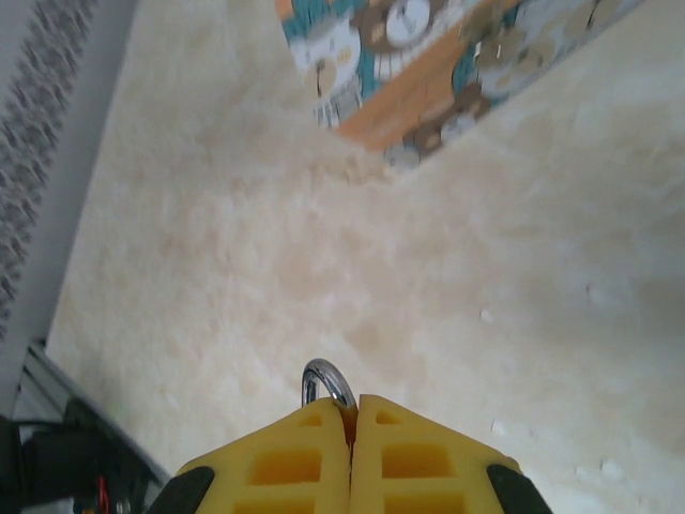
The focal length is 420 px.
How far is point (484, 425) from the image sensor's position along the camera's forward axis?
208 mm

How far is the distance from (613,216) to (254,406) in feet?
0.850

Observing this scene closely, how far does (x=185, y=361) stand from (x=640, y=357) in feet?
1.112

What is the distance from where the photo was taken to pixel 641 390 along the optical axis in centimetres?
17.2

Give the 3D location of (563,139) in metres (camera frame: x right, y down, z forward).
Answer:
(0.111, -0.061, 0.210)

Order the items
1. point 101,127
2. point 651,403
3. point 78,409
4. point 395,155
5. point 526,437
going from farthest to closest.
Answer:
point 101,127
point 78,409
point 395,155
point 526,437
point 651,403

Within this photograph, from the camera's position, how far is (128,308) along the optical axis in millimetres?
467

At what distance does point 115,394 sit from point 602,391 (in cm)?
45.5

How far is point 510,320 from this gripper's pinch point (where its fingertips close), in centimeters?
14.4

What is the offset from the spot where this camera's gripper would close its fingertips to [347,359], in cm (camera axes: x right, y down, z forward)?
(0.2, 2.7, 17.5)

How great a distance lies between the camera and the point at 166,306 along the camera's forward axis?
417 millimetres

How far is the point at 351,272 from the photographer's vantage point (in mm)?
279

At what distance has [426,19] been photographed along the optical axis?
0.185 metres

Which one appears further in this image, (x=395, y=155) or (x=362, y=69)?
(x=395, y=155)

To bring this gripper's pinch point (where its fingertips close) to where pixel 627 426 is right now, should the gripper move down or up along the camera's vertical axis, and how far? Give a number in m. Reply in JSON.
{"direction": "down", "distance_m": 0.033}

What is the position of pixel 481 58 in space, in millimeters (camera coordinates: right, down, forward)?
(65, -96, 197)

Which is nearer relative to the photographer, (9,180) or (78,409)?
(78,409)

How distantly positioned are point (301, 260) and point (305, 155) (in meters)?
0.084

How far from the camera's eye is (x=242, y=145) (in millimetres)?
387

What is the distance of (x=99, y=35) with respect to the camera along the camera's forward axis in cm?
66.5

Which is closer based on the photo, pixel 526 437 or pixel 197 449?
pixel 526 437

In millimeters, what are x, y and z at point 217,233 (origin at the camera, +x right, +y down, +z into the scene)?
(-114, -25, 385)

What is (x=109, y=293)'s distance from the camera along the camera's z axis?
0.504 meters

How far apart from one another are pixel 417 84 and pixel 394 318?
13.0cm

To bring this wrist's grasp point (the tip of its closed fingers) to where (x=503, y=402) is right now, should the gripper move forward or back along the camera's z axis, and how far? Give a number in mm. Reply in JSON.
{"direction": "forward", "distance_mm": 112}

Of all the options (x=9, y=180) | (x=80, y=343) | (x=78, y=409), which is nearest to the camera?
(x=78, y=409)

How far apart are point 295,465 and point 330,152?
0.267 m
